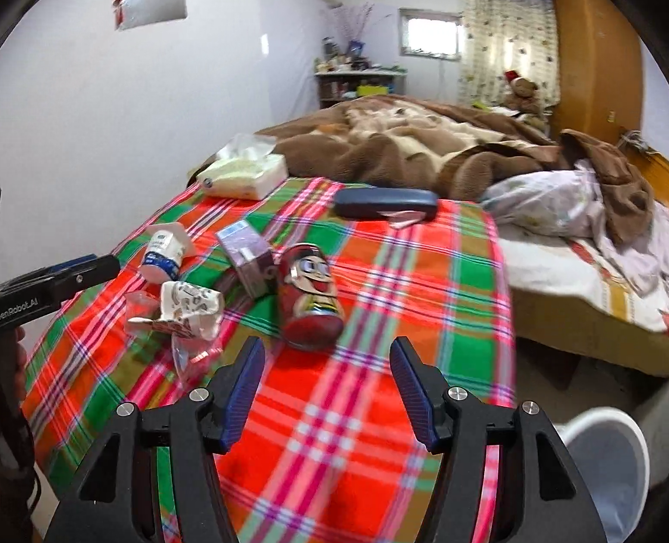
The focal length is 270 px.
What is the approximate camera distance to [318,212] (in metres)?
0.368

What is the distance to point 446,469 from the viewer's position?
0.048m

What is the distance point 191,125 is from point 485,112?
5.135 feet

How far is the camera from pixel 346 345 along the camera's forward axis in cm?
21.9

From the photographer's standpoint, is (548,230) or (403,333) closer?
(403,333)

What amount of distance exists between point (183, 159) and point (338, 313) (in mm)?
1333

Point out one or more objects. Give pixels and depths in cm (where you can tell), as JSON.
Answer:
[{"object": "crumpled printed wrapper", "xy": [189, 308]}, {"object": "tissue pack", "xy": [245, 174], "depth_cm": 39.7}, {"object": "white trash bin", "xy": [607, 465]}, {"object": "white yogurt cup", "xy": [163, 252], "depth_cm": 26.3}, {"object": "plaid tablecloth", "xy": [417, 293], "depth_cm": 25.6}, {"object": "dark blue case", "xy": [385, 202], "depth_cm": 34.1}]

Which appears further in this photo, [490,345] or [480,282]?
[480,282]

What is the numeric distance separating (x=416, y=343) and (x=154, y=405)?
24.2cm

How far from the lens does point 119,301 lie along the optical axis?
26.1cm

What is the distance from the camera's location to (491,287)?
255 millimetres

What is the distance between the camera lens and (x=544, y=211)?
0.444 m

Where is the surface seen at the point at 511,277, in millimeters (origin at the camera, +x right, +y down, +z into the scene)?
(352, 10, 442)

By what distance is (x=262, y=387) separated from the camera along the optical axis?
0.192 metres

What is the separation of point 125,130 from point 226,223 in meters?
0.976

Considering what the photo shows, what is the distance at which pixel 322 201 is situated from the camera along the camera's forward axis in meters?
0.393

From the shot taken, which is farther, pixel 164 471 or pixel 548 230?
pixel 548 230

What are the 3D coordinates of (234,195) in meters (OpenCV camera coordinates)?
(-0.171, -0.132, 0.418)
